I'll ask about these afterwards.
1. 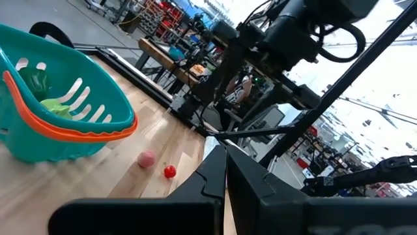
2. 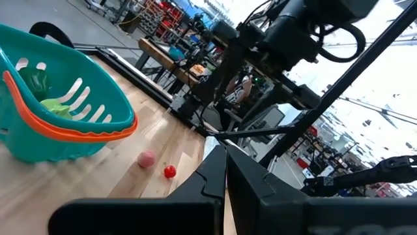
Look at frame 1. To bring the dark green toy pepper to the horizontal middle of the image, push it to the right.
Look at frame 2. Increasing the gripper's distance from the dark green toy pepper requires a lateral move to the right.
